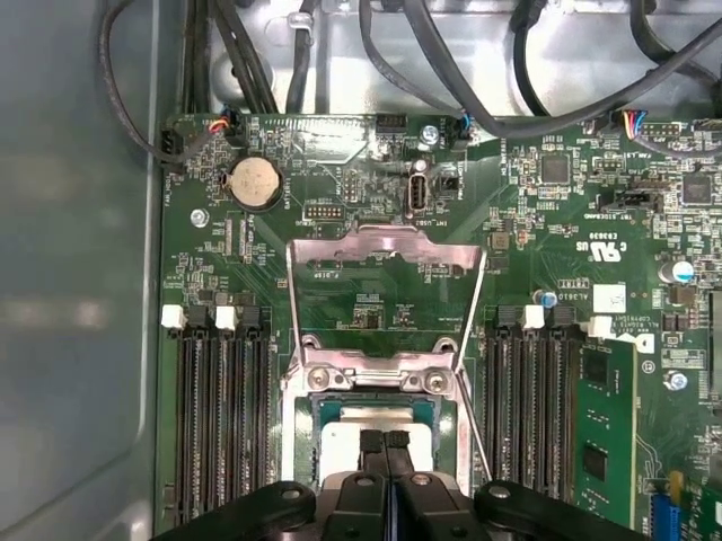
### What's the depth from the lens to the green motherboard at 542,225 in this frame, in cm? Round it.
I'd say 18 centimetres.

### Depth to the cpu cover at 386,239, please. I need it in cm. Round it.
Looks like 18 centimetres.

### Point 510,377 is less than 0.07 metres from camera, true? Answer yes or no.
no

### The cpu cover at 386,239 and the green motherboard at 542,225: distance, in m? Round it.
I'd say 0.06 metres.

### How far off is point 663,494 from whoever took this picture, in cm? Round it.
The camera is 18 centimetres from point 663,494.

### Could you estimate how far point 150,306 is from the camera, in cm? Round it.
Roughly 18 centimetres from the viewpoint.

